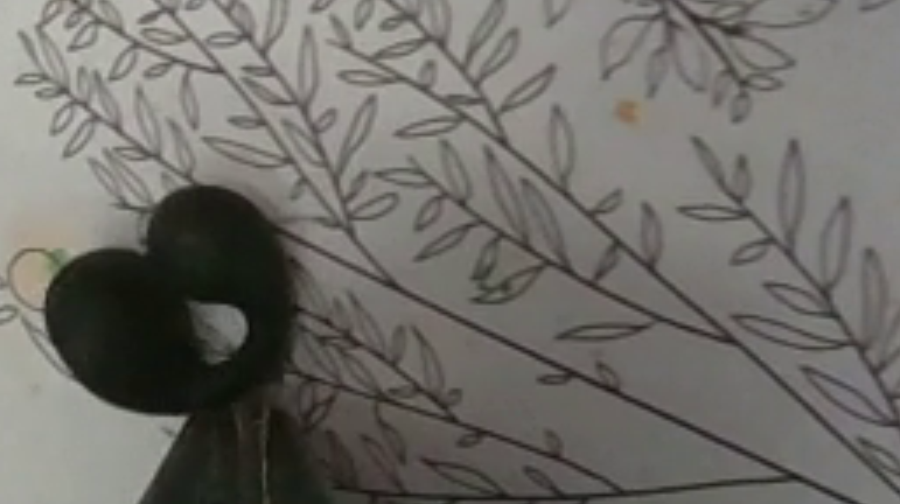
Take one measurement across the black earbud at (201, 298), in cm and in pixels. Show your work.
Physical span ≈ 2.7 cm
Edges: (80, 380), (281, 246)
Span in the image = √((281 − 80)² + (380 − 246)²) = 242 px
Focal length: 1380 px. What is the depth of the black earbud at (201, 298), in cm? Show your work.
Depth = focal length × physical span / span in the image = 1380 × 2.7 / 242 = 15.4 cm
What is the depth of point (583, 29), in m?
0.12
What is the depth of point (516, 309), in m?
0.14
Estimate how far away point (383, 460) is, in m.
0.15
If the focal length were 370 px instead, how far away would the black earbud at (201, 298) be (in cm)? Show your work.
Depth = focal length × physical span / span in the image = 370 × 2.7 / 242 = 4.1 cm
